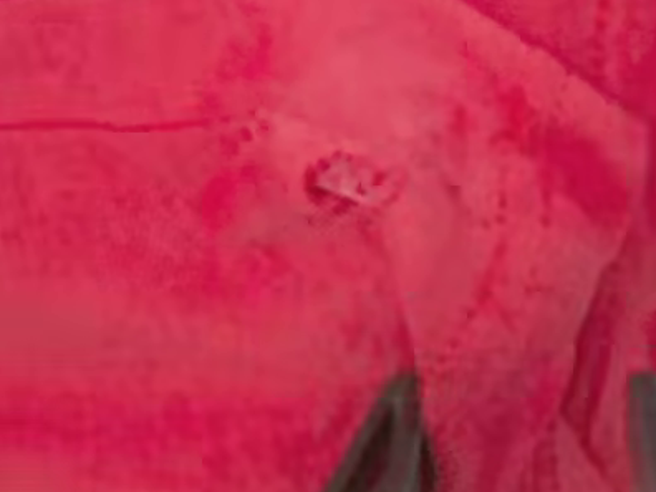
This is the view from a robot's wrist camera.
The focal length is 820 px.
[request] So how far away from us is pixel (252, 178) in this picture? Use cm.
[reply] 11.7 cm
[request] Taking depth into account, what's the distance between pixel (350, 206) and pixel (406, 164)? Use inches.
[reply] 0.4 in
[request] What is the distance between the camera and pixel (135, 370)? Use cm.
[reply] 12.8 cm
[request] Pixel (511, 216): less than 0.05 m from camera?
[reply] No
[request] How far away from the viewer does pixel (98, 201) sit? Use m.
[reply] 0.124 m
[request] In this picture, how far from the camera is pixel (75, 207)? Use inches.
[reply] 4.9 in
